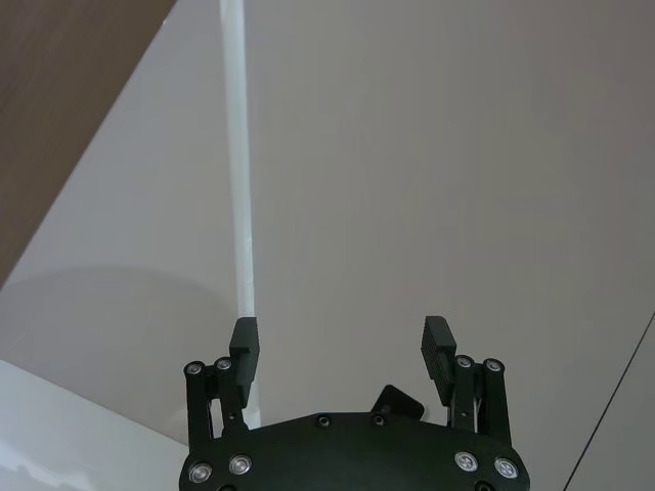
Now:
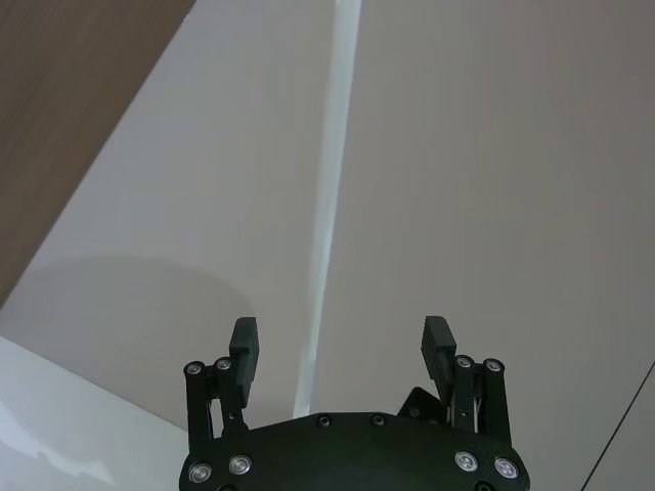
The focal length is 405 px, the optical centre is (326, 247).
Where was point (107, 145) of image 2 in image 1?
[86, 156]
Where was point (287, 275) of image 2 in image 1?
[268, 281]
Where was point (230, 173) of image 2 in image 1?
[210, 181]
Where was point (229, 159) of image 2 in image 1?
[208, 167]
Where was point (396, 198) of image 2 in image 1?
[374, 202]
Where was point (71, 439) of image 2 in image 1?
[52, 450]
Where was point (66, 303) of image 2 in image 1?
[48, 314]
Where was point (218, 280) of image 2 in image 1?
[200, 288]
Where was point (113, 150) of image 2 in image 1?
[92, 161]
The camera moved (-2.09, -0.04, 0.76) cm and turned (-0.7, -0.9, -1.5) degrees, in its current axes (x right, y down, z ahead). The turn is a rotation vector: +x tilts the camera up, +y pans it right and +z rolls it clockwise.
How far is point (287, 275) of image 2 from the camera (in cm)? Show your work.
Match in image 1: (268, 281)
Lens distortion: small
Without the rotation = (268, 281) rotated by (0.7, 0.9, 1.5) degrees = (274, 275)
Parallax in x = 274 - 287 = -13 px
Pixels from centre = 274 - 326 = -52 px
Depth = (focal length * move right - pixels from centre * move ahead) / parallax = (405 * (-2.09) - (-52) * 0.76) / (-13) = (-846.45 - (-39.52)) / (-13) = -806.93 / (-13) = 62.1 cm
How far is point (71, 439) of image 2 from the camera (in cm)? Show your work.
Match in image 1: (52, 450)
Lens distortion: small
Without the rotation = (52, 450) rotated by (0.7, 0.9, 1.5) degrees = (58, 435)
Parallax in x = 58 - 71 = -13 px
Pixels from centre = 58 - 326 = -268 px
Depth = (focal length * move right - pixels from centre * move ahead) / parallax = (405 * (-2.09) - (-268) * 0.76) / (-13) = (-846.45 - (-203.68)) / (-13) = -642.77 / (-13) = 49.4 cm
